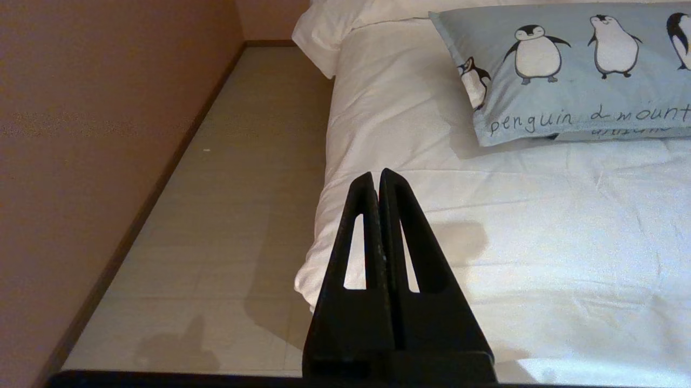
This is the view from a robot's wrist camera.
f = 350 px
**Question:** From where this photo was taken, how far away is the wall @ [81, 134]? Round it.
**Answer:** approximately 37 in

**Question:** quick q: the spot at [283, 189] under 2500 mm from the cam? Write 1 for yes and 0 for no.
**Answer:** 1

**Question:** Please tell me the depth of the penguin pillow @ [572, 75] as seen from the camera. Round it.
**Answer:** approximately 19 in

